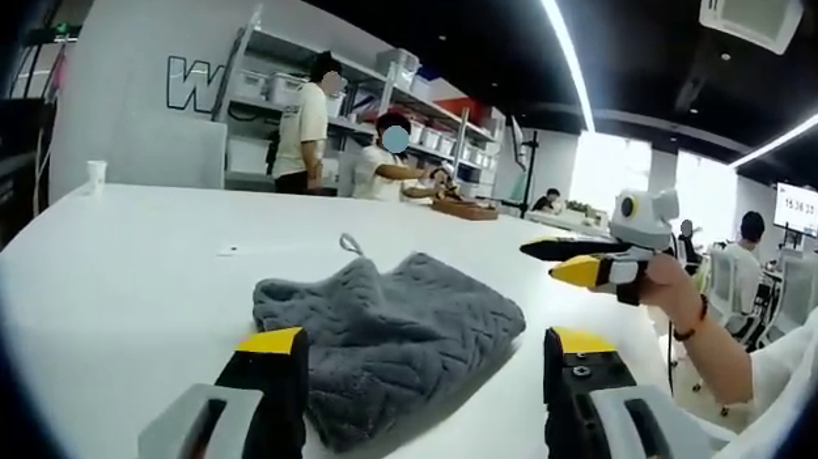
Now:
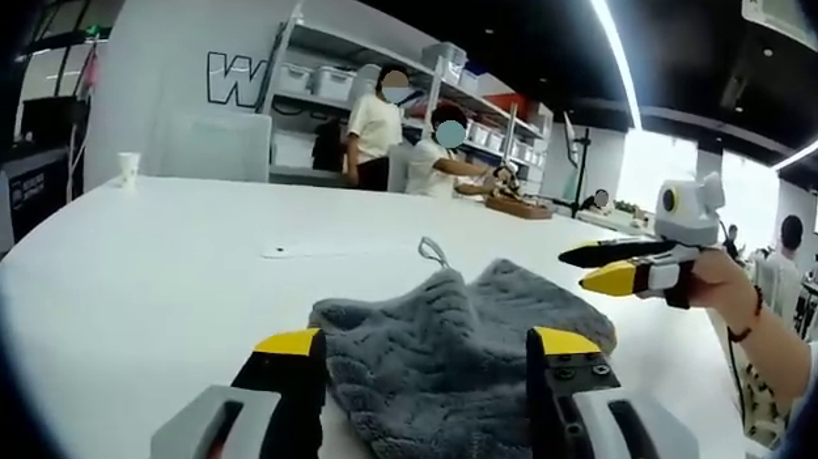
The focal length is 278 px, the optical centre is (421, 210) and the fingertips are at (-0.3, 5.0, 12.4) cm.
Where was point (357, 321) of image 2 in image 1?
[287, 296]
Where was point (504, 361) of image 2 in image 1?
[394, 325]
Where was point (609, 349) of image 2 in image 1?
[516, 329]
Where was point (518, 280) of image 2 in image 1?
[430, 269]
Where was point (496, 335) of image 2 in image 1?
[397, 308]
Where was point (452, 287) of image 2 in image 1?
[361, 271]
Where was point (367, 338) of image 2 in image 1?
[292, 306]
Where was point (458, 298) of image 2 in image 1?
[364, 279]
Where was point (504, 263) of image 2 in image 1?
[419, 256]
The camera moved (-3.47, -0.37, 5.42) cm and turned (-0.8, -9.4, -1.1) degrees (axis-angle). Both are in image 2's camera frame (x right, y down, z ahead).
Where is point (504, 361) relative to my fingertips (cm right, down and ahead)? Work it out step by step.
In image 1: (394, 325)
Lens distortion: too large to triangulate
Estimated depth: about 13.2 cm
Right of the camera: about 4.6 cm
Down from the camera: about 8.4 cm
From the fingertips = (right, down, depth) - fingertips = (4.6, 8.4, 13.2) - (-0.3, 5.0, 12.4) = (4.9, 3.4, 0.8) cm
Between the fingers? no
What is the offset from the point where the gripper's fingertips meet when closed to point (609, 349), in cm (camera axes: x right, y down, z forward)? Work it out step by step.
In image 1: (516, 329)
Lens distortion: too large to triangulate
Estimated depth: about 17.6 cm
Right of the camera: about 16.2 cm
Down from the camera: about 12.1 cm
From the fingertips = (right, down, depth) - fingertips = (16.2, 12.1, 17.6) - (-0.3, 5.0, 12.4) = (16.5, 7.1, 5.2) cm
Between the fingers? no
